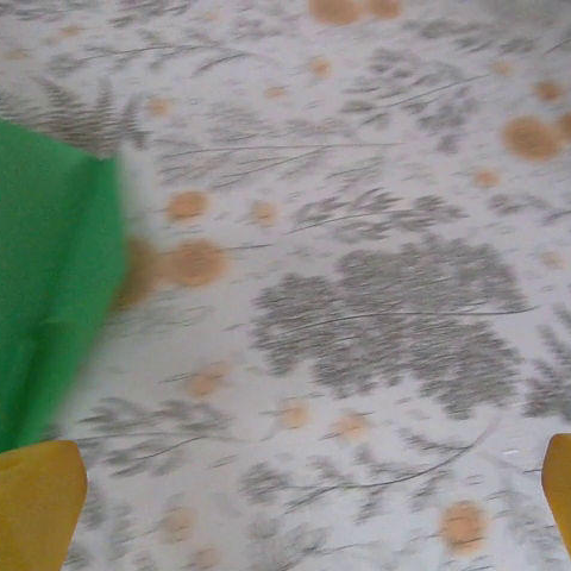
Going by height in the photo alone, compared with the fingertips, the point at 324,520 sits lower.
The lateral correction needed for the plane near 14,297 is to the left.
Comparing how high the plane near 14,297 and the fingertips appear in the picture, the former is higher.
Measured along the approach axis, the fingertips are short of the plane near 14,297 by 0.127 m.
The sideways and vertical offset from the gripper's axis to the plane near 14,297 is 0.140 m left and 0.026 m down.
